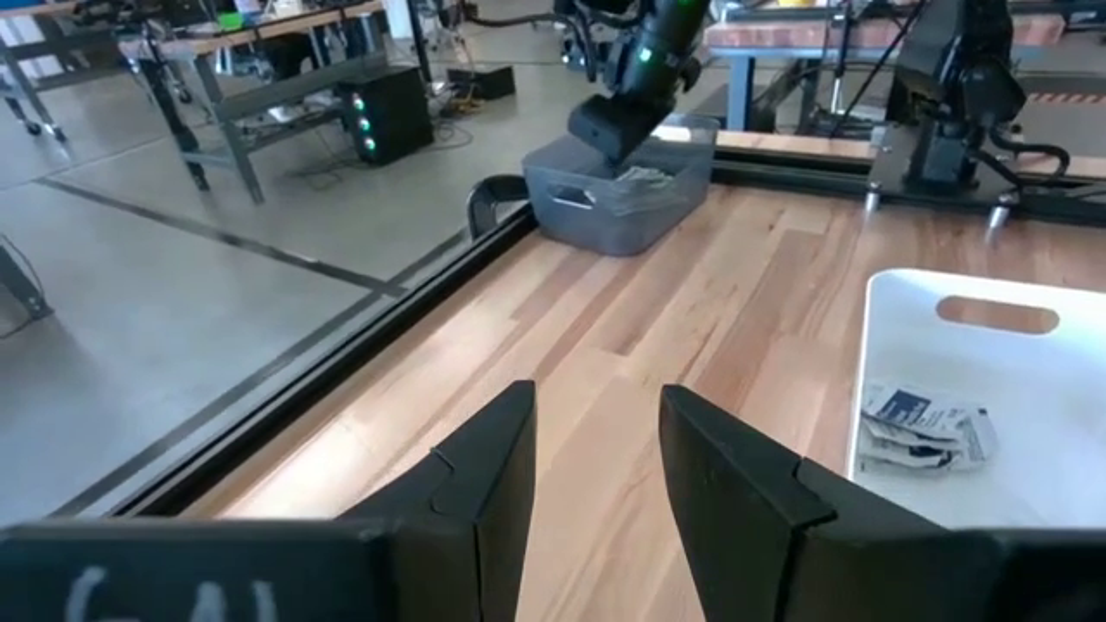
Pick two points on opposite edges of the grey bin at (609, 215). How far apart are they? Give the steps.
Actual span ≈ 19.3 cm
Edge pixels: (535, 208), (709, 173)
Span in pixels = sqrt((709 - 535)^2 + (208 - 173)^2) = 177 px
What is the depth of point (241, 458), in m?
0.375
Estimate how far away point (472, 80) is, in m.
4.327
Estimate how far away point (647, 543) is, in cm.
29.5
